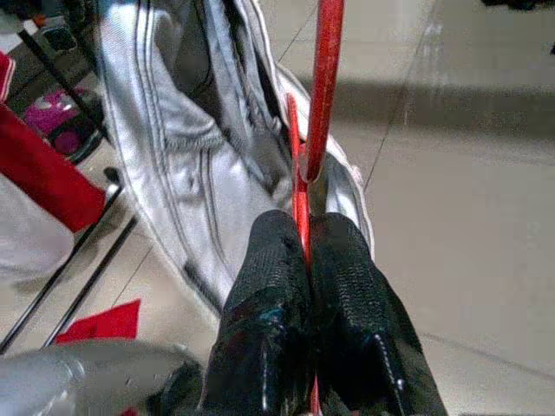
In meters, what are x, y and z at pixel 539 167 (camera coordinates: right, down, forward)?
(0.715, -0.105, 0.930)

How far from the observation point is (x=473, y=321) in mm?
768

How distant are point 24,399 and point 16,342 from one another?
0.917m

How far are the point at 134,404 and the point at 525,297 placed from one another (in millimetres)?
816

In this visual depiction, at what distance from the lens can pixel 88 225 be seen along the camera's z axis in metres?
1.141

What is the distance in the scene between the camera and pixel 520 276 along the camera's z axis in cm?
79.9

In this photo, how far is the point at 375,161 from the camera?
41.70 inches

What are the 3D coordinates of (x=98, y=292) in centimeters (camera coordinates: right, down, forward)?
(-53.0, 25.6, 101.7)

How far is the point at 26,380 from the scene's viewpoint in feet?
0.984

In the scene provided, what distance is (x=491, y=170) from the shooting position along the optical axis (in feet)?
3.141

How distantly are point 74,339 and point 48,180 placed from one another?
44.2cm

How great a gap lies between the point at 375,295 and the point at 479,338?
85.0 centimetres

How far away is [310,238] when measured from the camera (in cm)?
8.1

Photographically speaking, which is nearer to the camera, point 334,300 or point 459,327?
point 334,300

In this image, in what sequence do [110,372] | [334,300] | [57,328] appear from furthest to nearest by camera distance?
1. [57,328]
2. [110,372]
3. [334,300]

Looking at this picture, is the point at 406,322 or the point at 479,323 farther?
the point at 479,323

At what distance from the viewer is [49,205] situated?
36.41 inches

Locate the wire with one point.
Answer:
(304, 208)
